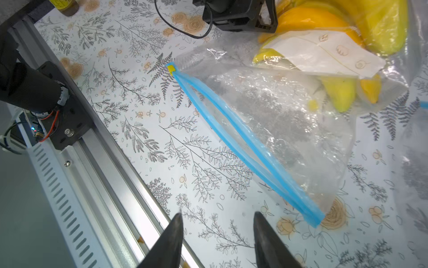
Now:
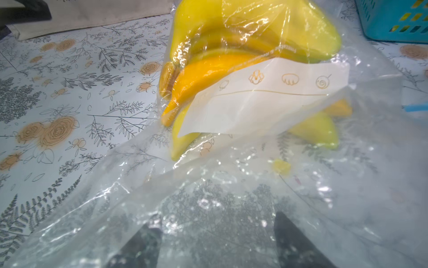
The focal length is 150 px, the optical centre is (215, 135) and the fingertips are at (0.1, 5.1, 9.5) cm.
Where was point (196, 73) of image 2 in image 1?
[299, 16]
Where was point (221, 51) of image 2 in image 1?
[327, 6]
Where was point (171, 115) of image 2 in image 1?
[266, 38]
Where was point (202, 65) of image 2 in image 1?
[307, 12]
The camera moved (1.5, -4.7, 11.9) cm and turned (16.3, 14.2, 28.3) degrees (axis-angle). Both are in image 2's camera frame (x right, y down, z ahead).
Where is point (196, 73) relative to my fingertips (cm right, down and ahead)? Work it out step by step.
Same point in image 1: (299, 16)
Lens distortion: small, but non-square pixels can throw off triangulation
Estimated depth: about 15.6 cm
Right of the camera: about -2.0 cm
Down from the camera: about -6.0 cm
From the fingertips = (right, down, depth) - fingertips = (-2.0, -6.0, 15.6) - (0.1, 5.1, 9.5) = (-2.1, -11.1, 6.1) cm
Would closing now pinch that exact spot? no
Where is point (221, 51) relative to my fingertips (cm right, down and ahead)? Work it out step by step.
Same point in image 1: (327, 6)
Lens distortion: small
Corrected for the turn = (327, 6) rotated by (-16.3, -14.2, -28.3) degrees = (220, 54)
Shift in y = 54 - 51 = 3 px, too small to triangulate
Estimated depth: about 16.5 cm
Right of the camera: about 0.7 cm
Down from the camera: about -8.6 cm
From the fingertips = (right, down, depth) - fingertips = (0.7, -8.6, 16.5) - (0.1, 5.1, 9.5) = (0.6, -13.7, 7.0) cm
Would closing now pinch that exact spot? no
